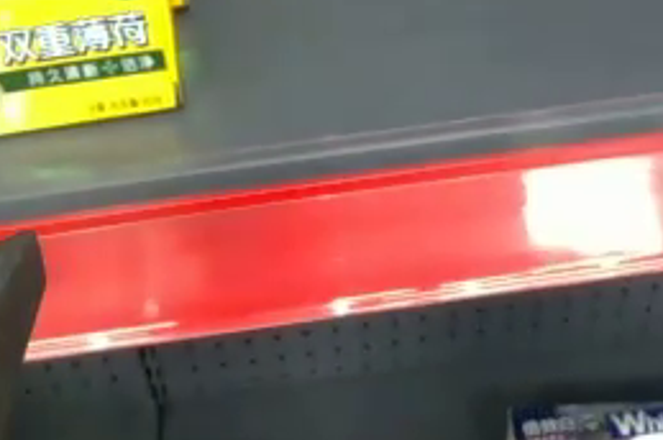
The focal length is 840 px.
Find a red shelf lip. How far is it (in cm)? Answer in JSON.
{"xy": [543, 216], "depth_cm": 24.9}
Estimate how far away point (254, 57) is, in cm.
30.4
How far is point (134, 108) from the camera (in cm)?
28.0
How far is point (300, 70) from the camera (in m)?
0.29
